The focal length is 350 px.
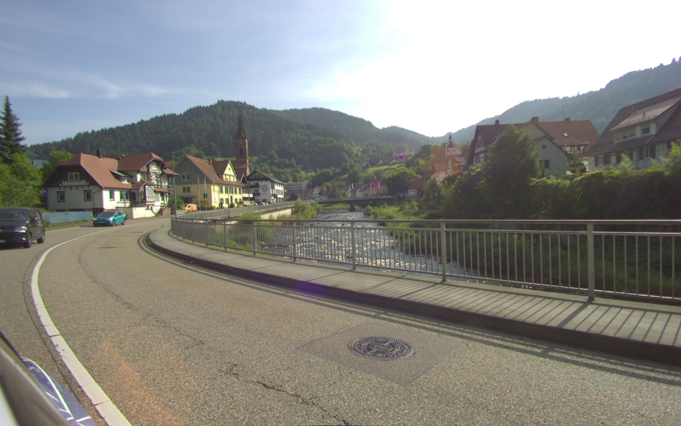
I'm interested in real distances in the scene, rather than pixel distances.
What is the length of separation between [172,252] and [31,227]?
928cm

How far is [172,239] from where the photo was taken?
837 inches

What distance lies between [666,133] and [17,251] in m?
53.9

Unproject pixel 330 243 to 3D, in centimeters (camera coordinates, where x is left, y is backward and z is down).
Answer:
(11, -919, 81)

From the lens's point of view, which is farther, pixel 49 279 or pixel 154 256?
pixel 154 256

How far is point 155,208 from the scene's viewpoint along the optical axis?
62.2 meters

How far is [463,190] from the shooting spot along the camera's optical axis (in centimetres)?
4808

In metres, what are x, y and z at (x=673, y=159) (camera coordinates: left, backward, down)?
(-28.55, -29.84, -4.24)

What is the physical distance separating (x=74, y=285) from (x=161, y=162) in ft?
204

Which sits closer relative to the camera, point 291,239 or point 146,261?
point 291,239

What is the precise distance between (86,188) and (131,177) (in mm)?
7946

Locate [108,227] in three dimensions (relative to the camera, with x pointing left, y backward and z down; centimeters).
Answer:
(2425, -3777, 161)

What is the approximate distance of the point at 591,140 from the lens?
58357mm

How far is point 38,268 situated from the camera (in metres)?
11.2

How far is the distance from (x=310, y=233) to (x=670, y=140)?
44558 mm

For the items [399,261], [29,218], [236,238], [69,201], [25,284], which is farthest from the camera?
[69,201]

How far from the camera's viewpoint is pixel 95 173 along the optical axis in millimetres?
52568

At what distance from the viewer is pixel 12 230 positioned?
1729 cm

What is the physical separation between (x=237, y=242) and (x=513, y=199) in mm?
35360

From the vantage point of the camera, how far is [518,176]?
3995 cm

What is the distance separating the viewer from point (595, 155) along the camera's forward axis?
4806 centimetres

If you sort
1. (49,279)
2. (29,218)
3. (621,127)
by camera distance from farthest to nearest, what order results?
(621,127) → (29,218) → (49,279)

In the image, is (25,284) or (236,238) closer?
(25,284)
